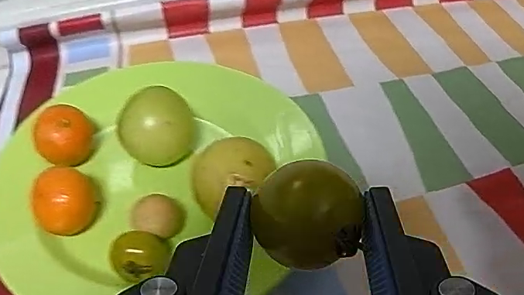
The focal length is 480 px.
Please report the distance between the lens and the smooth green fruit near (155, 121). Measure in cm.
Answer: 27.5 cm
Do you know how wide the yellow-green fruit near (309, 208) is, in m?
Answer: 0.028 m
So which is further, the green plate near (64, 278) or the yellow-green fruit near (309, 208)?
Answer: the green plate
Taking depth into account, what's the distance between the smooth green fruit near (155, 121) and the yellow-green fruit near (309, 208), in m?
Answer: 0.190 m
